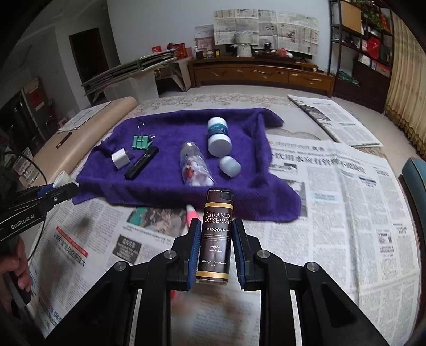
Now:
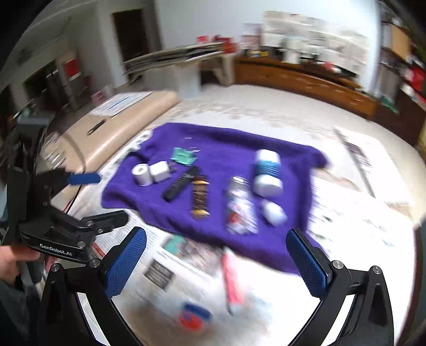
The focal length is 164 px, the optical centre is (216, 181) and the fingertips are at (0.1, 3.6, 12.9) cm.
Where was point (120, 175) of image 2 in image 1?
[87, 169]
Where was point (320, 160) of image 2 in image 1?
[269, 117]
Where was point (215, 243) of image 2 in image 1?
[177, 204]
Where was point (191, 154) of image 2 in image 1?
[148, 138]
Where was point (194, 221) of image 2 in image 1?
[150, 184]
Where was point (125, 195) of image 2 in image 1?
[91, 183]
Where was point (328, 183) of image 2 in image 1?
[285, 137]
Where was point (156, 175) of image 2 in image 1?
[117, 161]
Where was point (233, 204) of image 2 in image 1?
[186, 163]
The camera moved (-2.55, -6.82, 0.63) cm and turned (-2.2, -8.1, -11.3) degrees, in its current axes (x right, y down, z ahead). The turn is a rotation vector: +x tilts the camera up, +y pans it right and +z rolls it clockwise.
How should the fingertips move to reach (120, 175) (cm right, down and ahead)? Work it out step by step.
Same point in image 1: (87, 169)
Lens distortion: too large to triangulate
Estimated depth: about 27.1 cm
Right of the camera: about -18.0 cm
Down from the camera: about -1.1 cm
From the fingertips = (right, down, depth) - fingertips = (-18.0, -1.1, 27.1) - (0.1, 3.6, 12.9) = (-18.1, -4.7, 14.2) cm
Is that point where the fingertips would close? no
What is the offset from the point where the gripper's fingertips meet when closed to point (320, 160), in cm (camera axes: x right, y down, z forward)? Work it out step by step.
Same point in image 1: (269, 117)
Lens distortion: large, but it has little effect on this depth
Corrected for the turn = (269, 117) rotated by (2.2, 8.1, 11.3) degrees = (310, 120)
Parallax in y = 120 - 160 = -40 px
Pixels from centre = 120 - 181 = -61 px
Depth = (focal length * move down - pixels from centre * move ahead) / parallax = (164 * (-6.82) - (-61) * 0.63) / (-40) = (-1118.48 - (-38.43)) / (-40) = -1080.05 / (-40) = 27.0 cm
Right of the camera: about 20.3 cm
Down from the camera: about -4.1 cm
From the fingertips = (right, down, depth) - fingertips = (20.3, -4.1, 27.0) - (0.1, 3.6, 12.9) = (20.2, -7.7, 14.1) cm
Is that point where the fingertips would close? no
